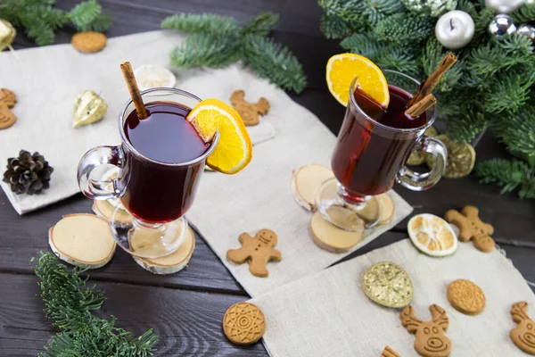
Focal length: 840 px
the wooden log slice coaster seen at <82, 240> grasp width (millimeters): 63
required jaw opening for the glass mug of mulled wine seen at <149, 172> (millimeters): 101
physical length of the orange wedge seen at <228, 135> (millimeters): 65
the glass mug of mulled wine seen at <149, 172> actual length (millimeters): 144
